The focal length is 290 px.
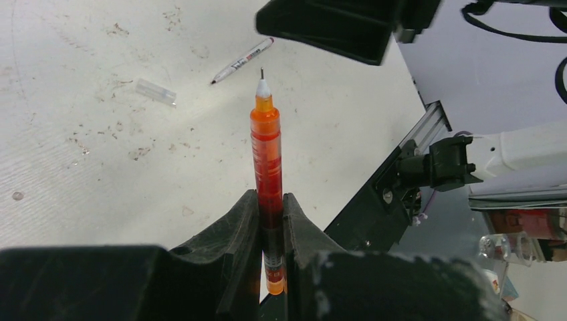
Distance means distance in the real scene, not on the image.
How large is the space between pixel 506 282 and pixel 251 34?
98.4 centimetres

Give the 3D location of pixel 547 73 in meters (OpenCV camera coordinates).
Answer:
(0.559, -0.190, 0.601)

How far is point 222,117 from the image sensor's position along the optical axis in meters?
0.366

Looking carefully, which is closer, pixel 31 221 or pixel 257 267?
pixel 257 267

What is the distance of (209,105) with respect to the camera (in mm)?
357

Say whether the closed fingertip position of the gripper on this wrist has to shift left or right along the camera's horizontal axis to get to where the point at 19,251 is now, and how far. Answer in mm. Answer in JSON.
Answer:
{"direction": "left", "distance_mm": 27}

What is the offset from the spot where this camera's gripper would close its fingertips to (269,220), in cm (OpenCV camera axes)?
(0.0, 0.6, -3.3)

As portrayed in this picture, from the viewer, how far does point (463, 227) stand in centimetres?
74.7

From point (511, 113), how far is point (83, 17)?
84.0 centimetres

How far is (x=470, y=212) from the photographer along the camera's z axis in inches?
30.94

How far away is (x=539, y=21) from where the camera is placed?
57.1cm

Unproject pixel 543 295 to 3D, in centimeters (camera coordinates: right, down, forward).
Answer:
(204.5, 103.0, 224.1)

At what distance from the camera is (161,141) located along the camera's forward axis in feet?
1.032

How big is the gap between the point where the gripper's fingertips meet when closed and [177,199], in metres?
0.199

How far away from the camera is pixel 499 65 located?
64.8 cm

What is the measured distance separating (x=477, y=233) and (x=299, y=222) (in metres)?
0.897

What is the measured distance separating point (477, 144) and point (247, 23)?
1.315 feet

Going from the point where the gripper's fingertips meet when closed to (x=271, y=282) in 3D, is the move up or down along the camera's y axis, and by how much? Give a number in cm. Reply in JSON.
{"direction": "down", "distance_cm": 4.1}

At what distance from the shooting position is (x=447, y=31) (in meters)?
0.677

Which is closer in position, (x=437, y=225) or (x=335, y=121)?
(x=335, y=121)

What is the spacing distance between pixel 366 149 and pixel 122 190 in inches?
16.32

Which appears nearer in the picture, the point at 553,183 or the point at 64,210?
the point at 64,210

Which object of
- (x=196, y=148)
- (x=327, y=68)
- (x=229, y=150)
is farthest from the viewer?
(x=327, y=68)

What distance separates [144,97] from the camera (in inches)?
12.27

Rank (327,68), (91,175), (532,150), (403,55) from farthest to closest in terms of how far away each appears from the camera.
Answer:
(403,55) > (327,68) > (532,150) > (91,175)

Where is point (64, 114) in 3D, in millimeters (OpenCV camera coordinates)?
(-201, -46, 265)

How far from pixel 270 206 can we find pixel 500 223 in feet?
3.340
